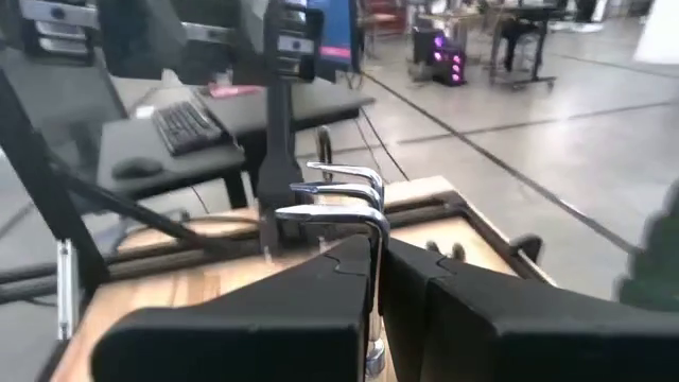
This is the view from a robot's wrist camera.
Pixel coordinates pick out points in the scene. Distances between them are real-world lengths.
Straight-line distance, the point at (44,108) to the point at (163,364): 7 feet.
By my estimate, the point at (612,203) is 8 feet from the camera.
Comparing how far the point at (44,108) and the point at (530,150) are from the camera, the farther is the point at (530,150).
